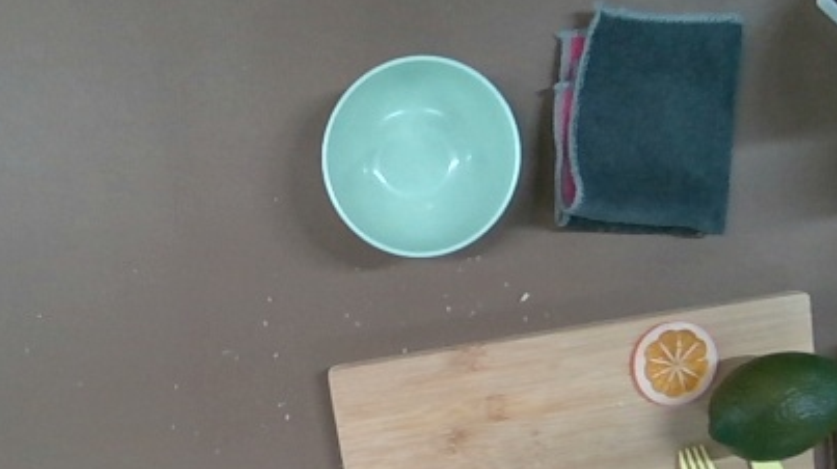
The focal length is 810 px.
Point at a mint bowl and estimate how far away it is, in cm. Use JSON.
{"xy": [420, 142], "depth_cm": 52.0}
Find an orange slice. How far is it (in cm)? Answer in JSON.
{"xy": [676, 360], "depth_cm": 53.8}
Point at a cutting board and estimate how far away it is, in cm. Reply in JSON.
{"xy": [514, 463], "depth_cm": 55.5}
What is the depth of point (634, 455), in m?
0.553
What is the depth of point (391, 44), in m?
0.525
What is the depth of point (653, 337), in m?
0.537
